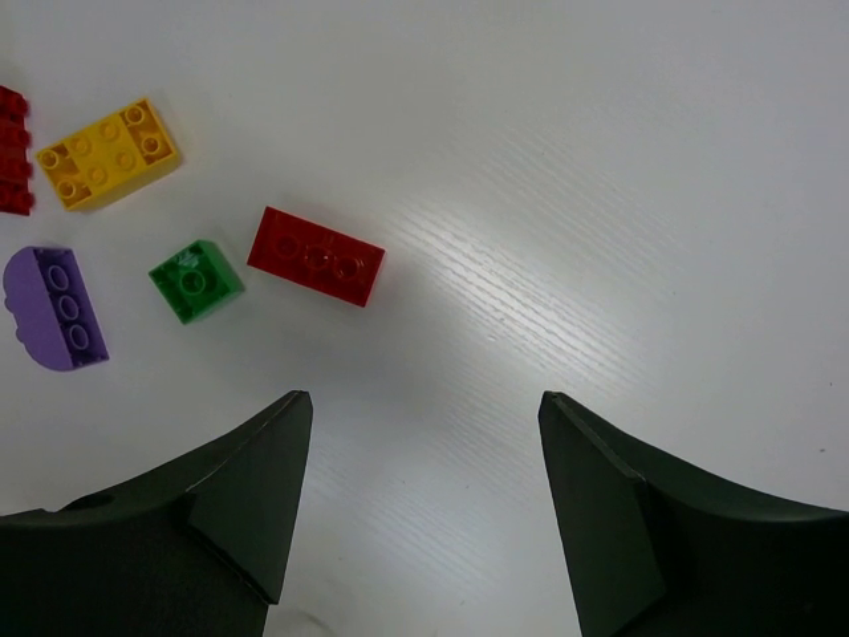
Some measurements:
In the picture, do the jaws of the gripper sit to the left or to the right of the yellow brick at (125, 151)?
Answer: right
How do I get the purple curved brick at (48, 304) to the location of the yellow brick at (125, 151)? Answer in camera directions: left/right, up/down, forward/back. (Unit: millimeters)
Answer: right 36, up 75, forward 3
